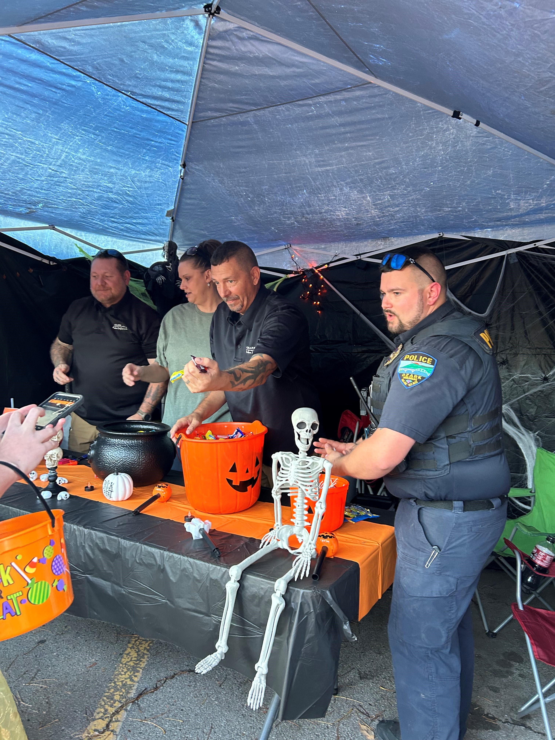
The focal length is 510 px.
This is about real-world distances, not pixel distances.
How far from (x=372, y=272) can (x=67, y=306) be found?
9.82ft

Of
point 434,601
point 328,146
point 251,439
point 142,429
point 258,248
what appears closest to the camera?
point 434,601

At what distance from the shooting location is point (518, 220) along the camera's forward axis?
3.85 meters

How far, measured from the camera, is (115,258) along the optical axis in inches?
161

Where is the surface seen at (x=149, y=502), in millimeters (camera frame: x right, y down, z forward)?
(-583, 601, 2301)

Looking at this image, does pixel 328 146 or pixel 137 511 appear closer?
pixel 137 511

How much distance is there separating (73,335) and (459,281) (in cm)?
327

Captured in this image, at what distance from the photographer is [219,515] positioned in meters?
2.20

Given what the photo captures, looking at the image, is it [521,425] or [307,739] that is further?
[521,425]

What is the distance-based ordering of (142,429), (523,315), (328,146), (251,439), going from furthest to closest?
(523,315)
(328,146)
(142,429)
(251,439)

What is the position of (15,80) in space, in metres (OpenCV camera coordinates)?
(-1.45, -1.61, 2.80)

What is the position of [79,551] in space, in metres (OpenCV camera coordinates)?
(-0.83, 0.77, 2.13)

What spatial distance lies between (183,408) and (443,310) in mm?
2027

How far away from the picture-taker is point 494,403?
5.83ft

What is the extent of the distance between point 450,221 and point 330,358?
176cm

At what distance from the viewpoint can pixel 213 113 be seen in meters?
3.23

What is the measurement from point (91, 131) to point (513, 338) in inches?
138

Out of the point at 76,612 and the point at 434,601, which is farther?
the point at 76,612

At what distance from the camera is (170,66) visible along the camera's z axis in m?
2.85

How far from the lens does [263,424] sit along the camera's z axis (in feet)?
9.04

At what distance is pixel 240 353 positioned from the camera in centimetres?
288

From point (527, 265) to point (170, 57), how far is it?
9.69 ft

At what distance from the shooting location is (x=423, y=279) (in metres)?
1.89
